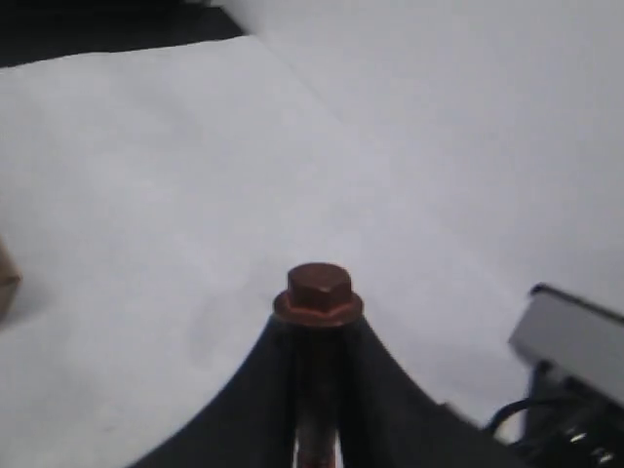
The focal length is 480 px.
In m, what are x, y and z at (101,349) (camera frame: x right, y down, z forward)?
(-0.133, 0.086, 0.305)

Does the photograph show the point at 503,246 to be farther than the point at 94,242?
Yes

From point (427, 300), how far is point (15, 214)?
0.368 meters

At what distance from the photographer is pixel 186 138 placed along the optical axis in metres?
0.458

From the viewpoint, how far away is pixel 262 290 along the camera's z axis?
397 mm

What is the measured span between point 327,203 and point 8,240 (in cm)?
28.6

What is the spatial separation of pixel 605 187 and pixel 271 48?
0.428 metres

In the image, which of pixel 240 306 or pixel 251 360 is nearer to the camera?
pixel 251 360

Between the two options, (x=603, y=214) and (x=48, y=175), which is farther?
(x=603, y=214)

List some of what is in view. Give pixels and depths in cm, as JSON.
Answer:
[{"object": "copper-coloured hex-head bolt", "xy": [319, 293], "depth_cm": 10.0}]

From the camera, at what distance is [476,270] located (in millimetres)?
569

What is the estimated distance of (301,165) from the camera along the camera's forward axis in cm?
52.1

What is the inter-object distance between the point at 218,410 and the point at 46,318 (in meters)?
0.273

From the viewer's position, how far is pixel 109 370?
0.300 meters

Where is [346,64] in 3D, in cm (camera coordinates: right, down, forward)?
(4.1, -18.2, 59.0)

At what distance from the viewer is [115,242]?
0.356m

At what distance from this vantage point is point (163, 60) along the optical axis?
51.4 cm

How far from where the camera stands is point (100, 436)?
0.906 feet
